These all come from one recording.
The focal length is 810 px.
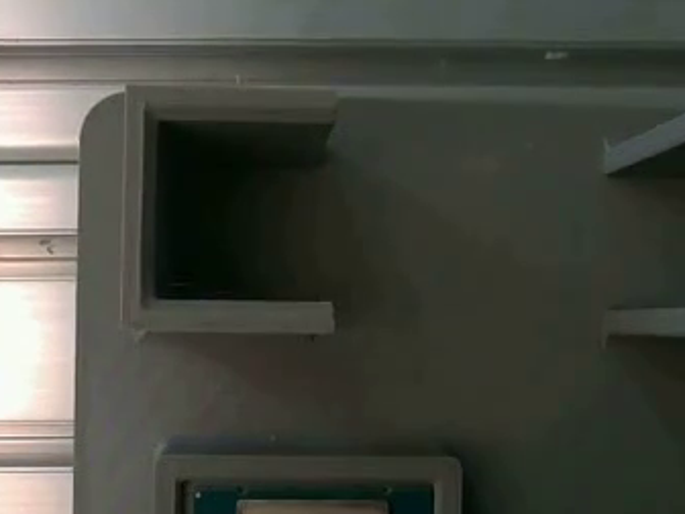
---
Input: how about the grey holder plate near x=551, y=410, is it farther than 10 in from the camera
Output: nope
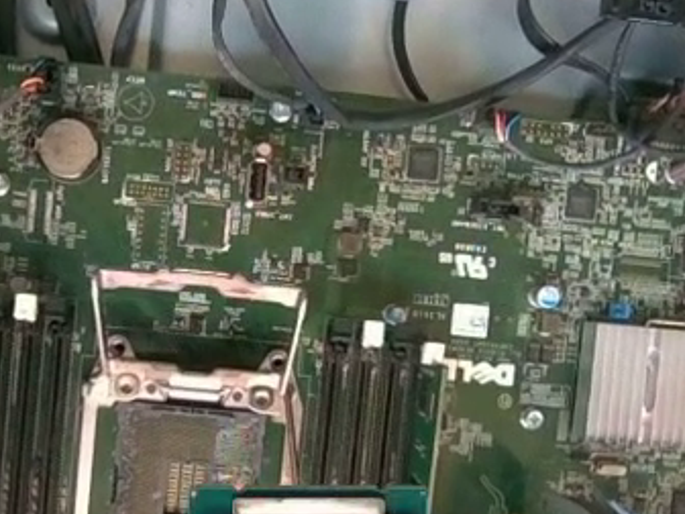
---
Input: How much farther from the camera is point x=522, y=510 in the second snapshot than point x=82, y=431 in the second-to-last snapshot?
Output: 5.6 in
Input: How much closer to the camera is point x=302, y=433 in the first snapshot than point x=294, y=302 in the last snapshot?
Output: 5.0 in
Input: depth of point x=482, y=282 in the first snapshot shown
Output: 6.6 in
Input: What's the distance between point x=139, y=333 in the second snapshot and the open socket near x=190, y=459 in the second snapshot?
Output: 1.9 in
